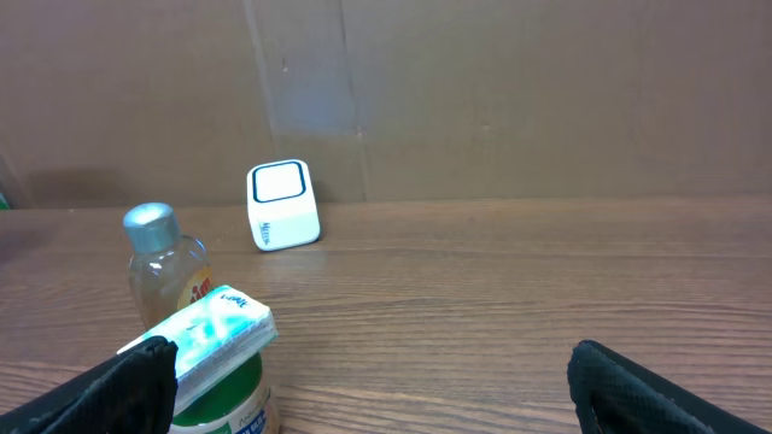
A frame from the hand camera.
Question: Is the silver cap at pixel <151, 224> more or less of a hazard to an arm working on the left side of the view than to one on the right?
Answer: more

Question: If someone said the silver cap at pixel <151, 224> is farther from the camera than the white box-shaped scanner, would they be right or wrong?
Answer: wrong

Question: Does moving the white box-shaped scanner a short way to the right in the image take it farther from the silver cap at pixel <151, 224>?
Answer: yes

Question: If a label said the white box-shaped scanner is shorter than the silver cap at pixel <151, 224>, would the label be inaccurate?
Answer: yes

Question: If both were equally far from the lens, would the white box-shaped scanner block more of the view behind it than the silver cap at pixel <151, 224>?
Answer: yes

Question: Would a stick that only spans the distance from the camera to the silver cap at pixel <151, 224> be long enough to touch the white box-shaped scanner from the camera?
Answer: no

